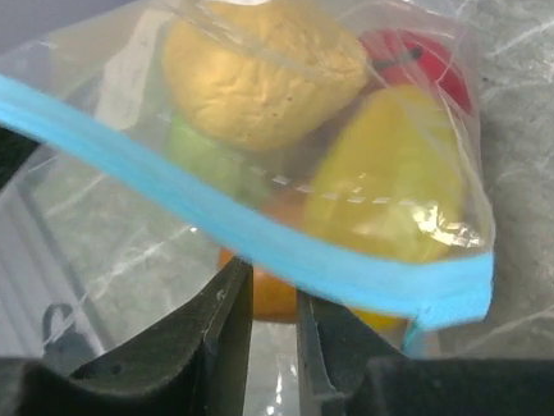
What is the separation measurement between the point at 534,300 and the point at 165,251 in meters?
0.240

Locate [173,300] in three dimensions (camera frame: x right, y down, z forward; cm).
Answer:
(-7.0, 6.2, 38.2)

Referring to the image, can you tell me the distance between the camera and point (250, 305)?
0.132m

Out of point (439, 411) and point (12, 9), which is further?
point (12, 9)

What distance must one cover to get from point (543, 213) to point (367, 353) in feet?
0.768

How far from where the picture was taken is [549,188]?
0.281 meters

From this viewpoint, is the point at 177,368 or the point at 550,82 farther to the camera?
the point at 550,82

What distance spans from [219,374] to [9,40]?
17.35 inches

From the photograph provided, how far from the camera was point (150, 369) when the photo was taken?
75 millimetres

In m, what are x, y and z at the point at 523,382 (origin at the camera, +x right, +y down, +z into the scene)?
(0.015, 0.010, 0.032)

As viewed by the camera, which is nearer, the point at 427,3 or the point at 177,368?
the point at 177,368

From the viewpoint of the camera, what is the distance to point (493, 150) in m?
0.299

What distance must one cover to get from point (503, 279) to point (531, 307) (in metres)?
0.019

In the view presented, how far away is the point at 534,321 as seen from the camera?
0.890 feet

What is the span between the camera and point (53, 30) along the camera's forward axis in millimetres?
459

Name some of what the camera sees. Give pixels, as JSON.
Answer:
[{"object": "zipper strip", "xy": [191, 195]}]

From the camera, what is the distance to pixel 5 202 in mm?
491

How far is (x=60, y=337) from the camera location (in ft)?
1.387
